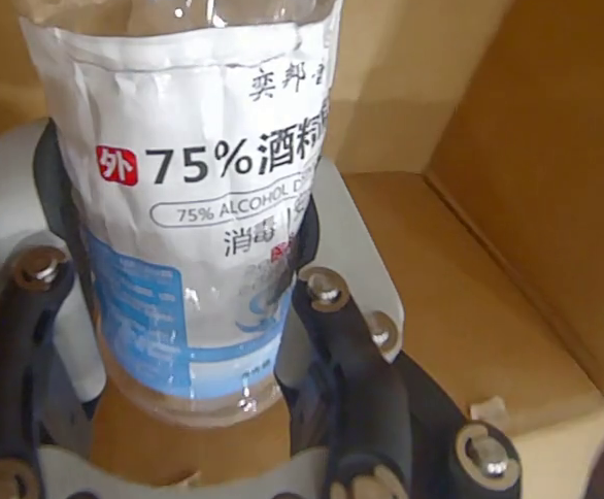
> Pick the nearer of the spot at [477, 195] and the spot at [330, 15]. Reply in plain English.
It's the spot at [330, 15].
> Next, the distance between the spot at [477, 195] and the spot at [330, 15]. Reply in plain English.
About 0.224 m apart.
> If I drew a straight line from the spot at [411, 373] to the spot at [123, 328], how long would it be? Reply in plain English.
Estimated: 0.062 m.
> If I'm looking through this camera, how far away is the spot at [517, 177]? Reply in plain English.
0.262 m or so.
